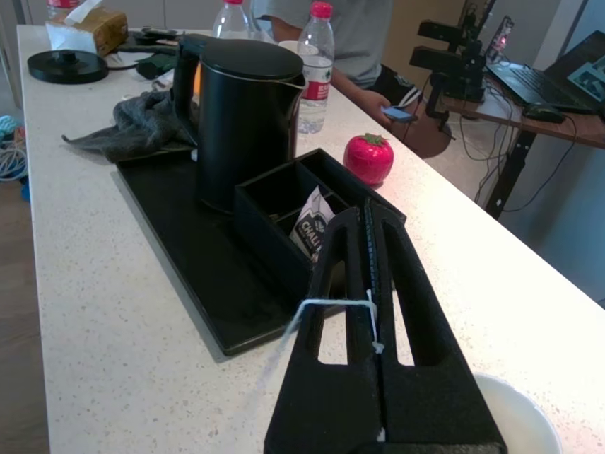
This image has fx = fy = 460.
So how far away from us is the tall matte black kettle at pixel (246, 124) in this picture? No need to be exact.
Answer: around 21 in
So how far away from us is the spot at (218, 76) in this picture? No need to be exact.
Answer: around 20 in
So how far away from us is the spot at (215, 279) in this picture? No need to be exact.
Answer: around 20 in
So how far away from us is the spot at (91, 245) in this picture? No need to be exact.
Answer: around 20 in
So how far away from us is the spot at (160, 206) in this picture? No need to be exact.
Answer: around 23 in
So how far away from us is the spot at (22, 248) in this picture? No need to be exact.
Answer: around 67 in
